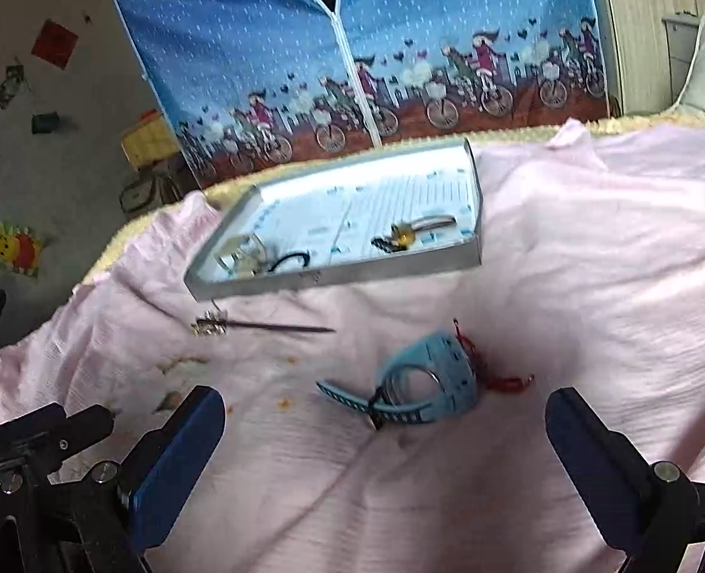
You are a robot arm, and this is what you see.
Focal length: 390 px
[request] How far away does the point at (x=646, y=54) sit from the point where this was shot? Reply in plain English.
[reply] 0.785 metres, roughly.
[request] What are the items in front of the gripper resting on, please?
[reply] A rumpled pink cloth, apparently on a bed
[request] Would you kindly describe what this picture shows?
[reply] A gripper's two jaws reach over a rumpled pink cloth holding a light blue watch-like strap, a dark stick with a decorated end and a shallow grey-edged tray of small accessories, with a blue fabric cover printed with cyclists behind.
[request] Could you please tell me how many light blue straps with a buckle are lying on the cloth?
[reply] Just one
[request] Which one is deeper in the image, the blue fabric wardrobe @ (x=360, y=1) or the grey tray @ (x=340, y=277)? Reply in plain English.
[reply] Probably the blue fabric wardrobe.
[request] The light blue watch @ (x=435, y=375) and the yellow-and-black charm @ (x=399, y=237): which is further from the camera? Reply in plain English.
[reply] The yellow-and-black charm is further away.
